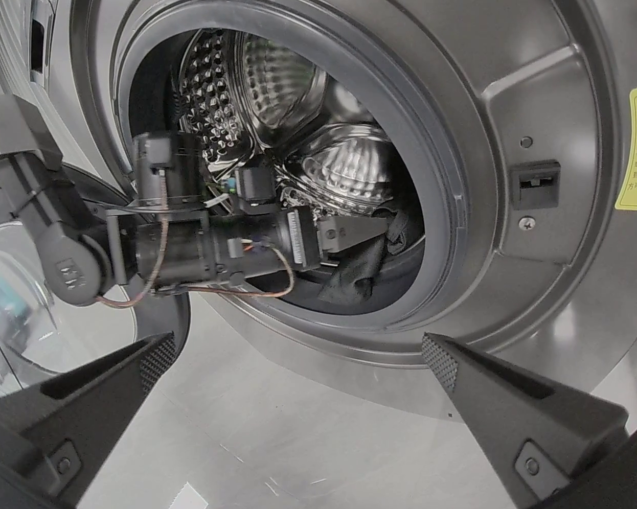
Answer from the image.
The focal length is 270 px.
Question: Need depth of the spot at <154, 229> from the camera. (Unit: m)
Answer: 0.174 m.

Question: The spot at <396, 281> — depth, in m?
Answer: 0.260 m.

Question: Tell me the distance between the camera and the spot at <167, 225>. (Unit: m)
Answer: 0.170 m.

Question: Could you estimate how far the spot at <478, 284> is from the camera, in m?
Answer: 0.158 m.

